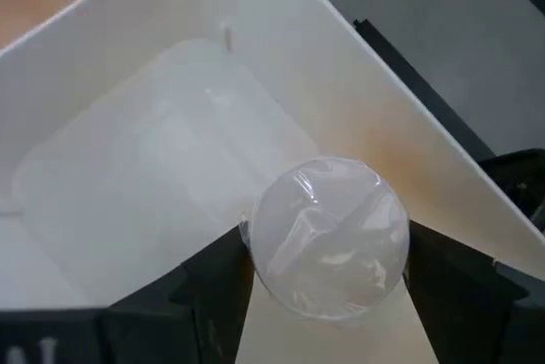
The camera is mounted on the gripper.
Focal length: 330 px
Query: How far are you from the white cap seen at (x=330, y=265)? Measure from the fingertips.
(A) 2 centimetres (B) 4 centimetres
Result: (A)
